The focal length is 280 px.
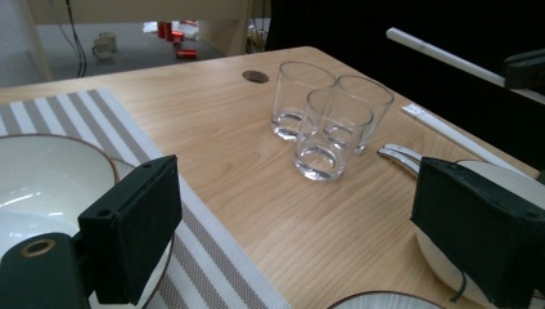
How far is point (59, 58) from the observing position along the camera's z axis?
166.3 cm

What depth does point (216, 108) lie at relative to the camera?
39.8 cm

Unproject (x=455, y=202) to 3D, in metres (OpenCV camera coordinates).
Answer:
(0.052, 0.014, 0.077)

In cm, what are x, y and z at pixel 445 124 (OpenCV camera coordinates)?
(31.9, -5.4, 50.6)

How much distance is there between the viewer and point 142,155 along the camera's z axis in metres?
0.301

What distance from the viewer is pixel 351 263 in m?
0.253

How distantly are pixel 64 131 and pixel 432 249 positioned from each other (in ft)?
1.257

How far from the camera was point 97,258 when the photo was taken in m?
0.063

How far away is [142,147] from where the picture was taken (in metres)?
0.310

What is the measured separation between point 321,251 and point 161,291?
0.454 ft

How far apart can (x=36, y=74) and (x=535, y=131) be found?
2279mm

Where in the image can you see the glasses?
(324, 119)

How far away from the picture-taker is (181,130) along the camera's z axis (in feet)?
1.136

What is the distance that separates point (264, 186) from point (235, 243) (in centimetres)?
7.8

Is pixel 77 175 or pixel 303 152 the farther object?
pixel 303 152

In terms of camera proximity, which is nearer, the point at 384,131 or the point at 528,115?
the point at 384,131

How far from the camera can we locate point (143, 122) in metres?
0.343

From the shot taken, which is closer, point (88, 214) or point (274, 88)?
point (88, 214)
